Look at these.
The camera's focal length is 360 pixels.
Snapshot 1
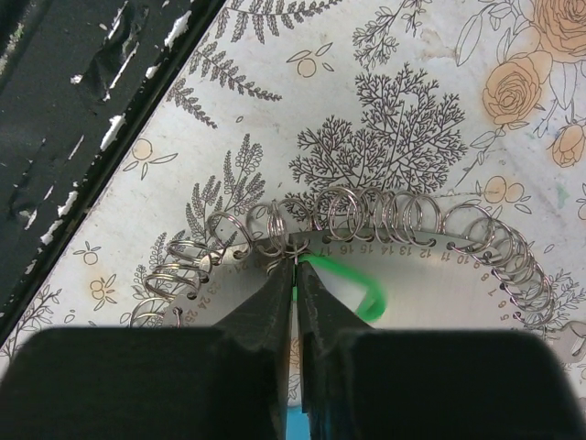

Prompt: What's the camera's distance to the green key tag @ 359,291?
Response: Approx. 16.7 cm

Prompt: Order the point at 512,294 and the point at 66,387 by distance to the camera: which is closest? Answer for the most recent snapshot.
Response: The point at 66,387

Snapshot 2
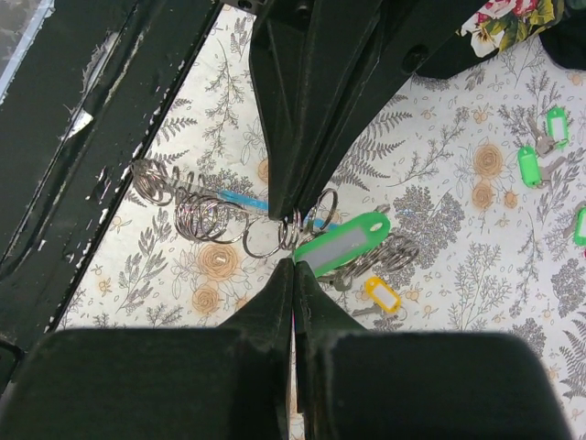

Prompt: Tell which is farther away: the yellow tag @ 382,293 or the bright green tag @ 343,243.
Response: The yellow tag

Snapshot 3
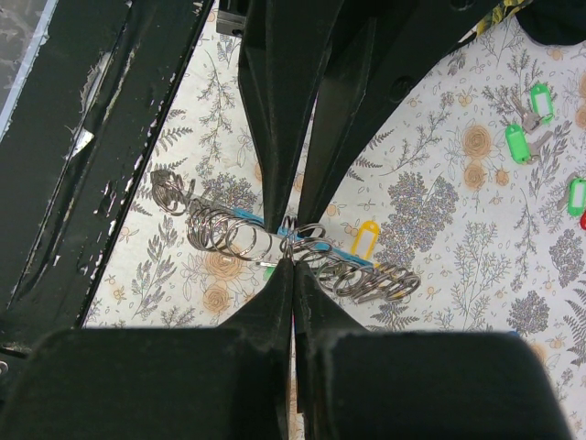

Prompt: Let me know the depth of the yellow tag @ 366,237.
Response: Approx. 40.7 cm

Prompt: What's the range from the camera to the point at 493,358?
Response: Approx. 3.2 cm

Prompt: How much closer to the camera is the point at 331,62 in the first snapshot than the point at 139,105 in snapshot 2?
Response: 19.8 cm

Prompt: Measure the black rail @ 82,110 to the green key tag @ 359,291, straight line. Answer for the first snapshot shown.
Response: Approx. 13.7 cm

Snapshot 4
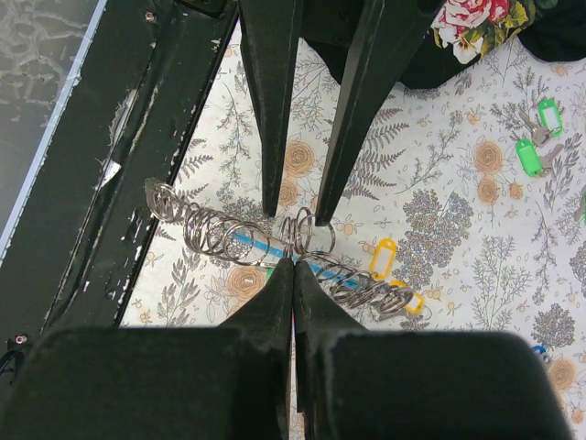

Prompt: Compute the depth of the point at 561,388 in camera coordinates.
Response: Approx. 44.7 cm

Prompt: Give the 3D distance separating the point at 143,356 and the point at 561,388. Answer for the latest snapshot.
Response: Approx. 57.6 cm

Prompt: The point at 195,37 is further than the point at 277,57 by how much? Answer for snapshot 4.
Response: Approx. 28.4 cm

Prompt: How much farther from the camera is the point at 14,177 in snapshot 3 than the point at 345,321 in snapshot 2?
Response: 25.1 cm

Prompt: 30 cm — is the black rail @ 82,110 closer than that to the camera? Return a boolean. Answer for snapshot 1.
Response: True

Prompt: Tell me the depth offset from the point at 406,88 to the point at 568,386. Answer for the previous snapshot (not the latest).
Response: Approx. 35.2 cm

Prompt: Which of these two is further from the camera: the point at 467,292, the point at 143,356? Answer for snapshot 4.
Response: The point at 467,292

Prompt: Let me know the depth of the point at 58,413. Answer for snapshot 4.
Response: Approx. 3.0 cm

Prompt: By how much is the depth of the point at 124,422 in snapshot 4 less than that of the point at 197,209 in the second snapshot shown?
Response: 32.7 cm

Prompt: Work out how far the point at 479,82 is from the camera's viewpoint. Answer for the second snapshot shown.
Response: Approx. 40.8 cm

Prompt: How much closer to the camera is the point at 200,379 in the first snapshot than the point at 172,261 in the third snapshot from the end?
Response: 32.4 cm

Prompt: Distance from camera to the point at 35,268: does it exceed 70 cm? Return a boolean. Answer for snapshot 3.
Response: False

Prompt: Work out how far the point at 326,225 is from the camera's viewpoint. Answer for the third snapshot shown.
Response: Approx. 39.9 cm

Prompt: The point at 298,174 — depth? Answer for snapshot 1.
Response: Approx. 15.2 cm

